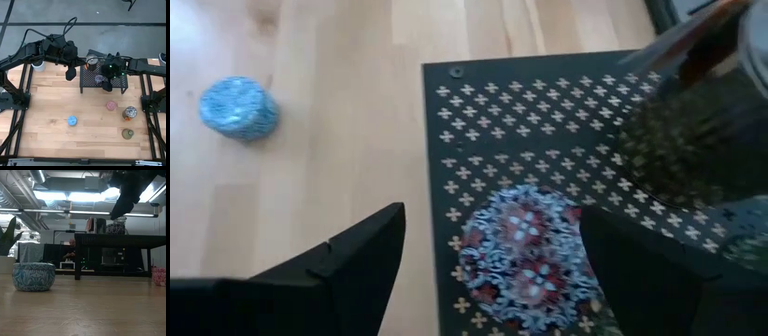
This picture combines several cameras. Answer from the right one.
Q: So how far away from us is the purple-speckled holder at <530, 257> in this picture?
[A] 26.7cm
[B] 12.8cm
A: B
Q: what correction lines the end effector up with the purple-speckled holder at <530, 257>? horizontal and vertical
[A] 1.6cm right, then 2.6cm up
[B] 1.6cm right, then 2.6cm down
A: B
